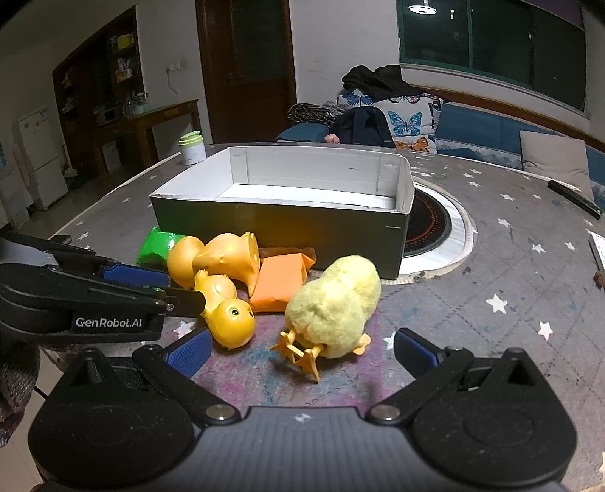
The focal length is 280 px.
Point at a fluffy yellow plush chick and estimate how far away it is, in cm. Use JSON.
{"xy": [335, 309], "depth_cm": 15.9}
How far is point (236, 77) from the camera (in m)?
2.121
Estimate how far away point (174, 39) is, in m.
1.800
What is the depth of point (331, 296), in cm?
16.1
